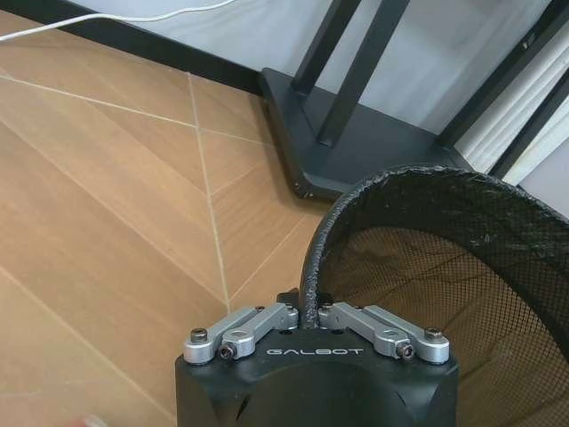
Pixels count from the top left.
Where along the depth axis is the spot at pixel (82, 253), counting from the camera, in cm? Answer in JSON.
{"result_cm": 40.7}
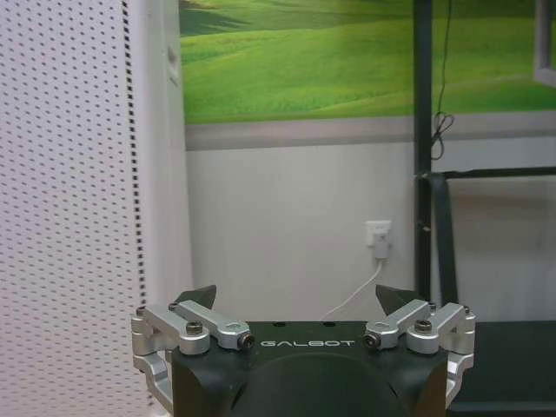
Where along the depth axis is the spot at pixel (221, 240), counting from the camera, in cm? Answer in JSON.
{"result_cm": 114.0}
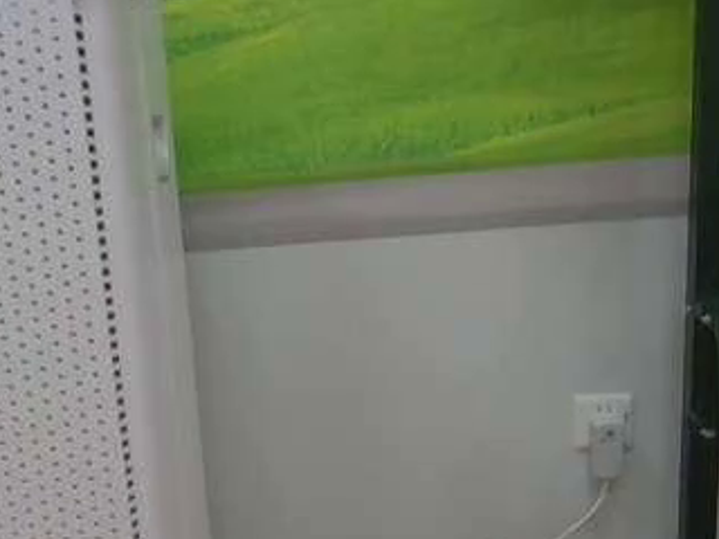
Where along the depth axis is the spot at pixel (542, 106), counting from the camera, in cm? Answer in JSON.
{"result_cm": 130.7}
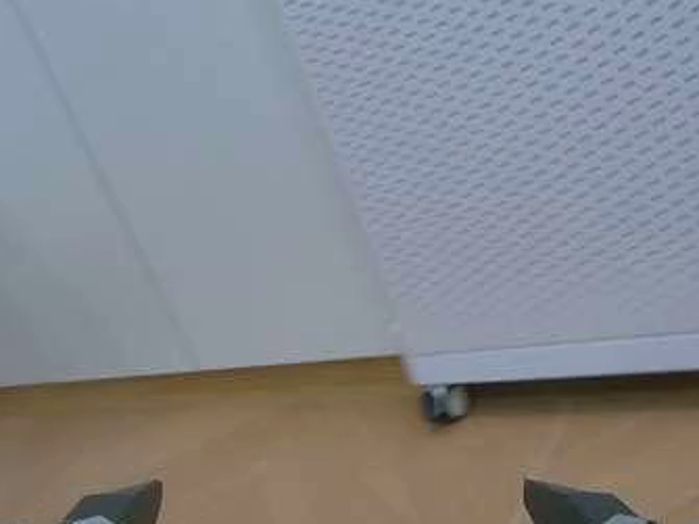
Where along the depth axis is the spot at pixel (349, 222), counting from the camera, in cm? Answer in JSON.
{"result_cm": 103.4}
